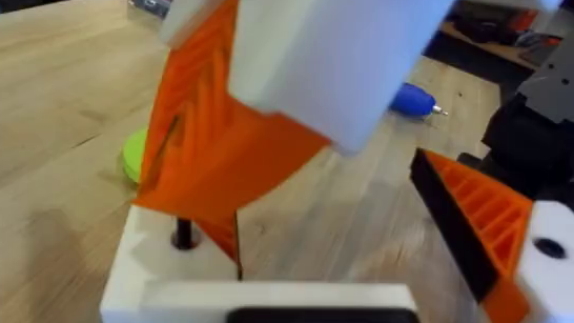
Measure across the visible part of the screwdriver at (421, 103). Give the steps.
Real span ~ 4.0 cm
Endpoints: (416, 116), (426, 92)
Apparent span = sqrt((426 - 416)**2 + (116 - 92)**2) = 26 px
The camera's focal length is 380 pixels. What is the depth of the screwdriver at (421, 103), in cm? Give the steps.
Distance = focal length * real span / apparent span = 380 * 4.0 / 26 = 58.5 cm
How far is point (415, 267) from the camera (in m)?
0.38
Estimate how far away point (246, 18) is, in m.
0.10
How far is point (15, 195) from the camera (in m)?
0.34
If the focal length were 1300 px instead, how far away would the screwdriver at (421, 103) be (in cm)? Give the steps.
Distance = focal length * real span / apparent span = 1300 * 4.0 / 26 = 200.0 cm
